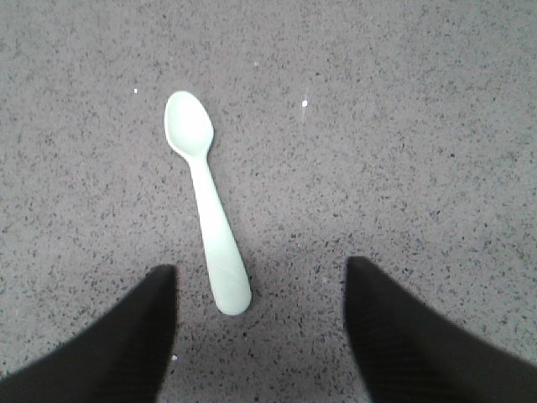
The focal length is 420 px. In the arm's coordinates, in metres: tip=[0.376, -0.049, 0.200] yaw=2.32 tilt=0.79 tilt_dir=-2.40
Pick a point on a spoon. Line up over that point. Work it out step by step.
Spoon: at (189, 129)
Where the gripper would land: (251, 326)
Error right in the image ≈ -0.046 m
Error up in the image ≈ 0.133 m
Image right, in the arm's axes = (cos(yaw), sin(yaw)) = (cos(2.32), sin(2.32)) = (-0.681, 0.732)
Image up, in the arm's axes = (-sin(yaw), cos(yaw)) = (-0.732, -0.681)
Move = error right × image right + error up × image up = -0.046 × (-0.681, 0.732) + 0.133 × (-0.732, -0.681) = (-0.066, -0.124) m
New position = tip + move = (0.376, -0.049) + (-0.066, -0.124) = (0.310, -0.173) m
Distance to move = √((-0.066)² + (-0.124)²) = 0.140 m
Lined up already (within 0.02 m)? 0.140 ≥ 0.02, so no
